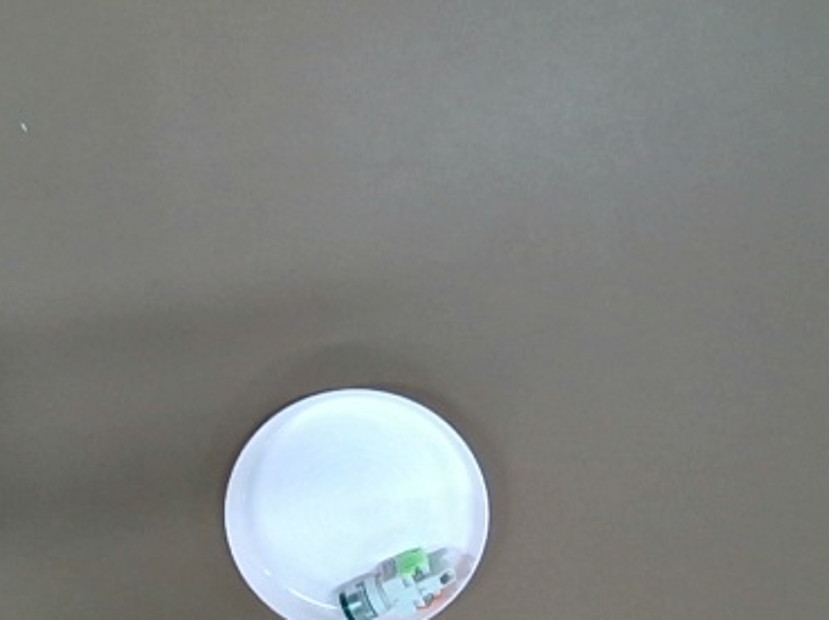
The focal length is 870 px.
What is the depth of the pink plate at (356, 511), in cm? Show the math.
Real span: about 18.5 cm
Edges: (225, 514), (488, 514)
Span in pixels = 488 - 225 = 263 px
Depth = focal length * real span / span in pixels = 870 * 18.5 / 263 = 61.2 cm
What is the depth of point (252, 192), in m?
0.58
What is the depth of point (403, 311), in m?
0.60
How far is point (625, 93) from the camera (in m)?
0.57
